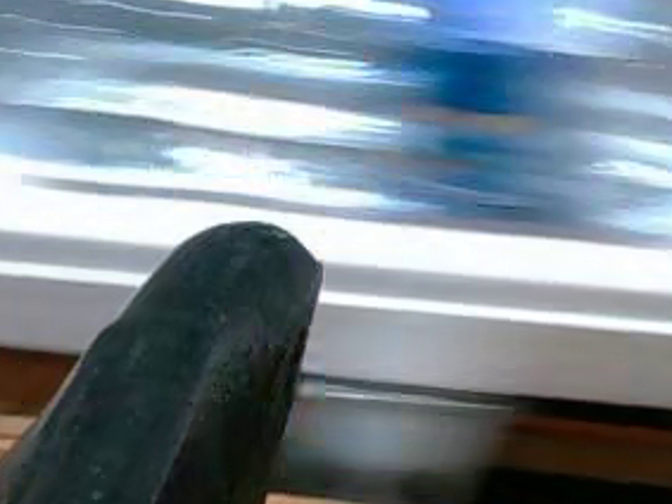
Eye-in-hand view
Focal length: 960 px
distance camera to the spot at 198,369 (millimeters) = 71
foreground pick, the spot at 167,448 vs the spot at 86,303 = spot at 167,448
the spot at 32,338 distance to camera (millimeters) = 237
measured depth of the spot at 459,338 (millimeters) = 215
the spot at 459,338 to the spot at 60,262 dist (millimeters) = 97
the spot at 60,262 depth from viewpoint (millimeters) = 240
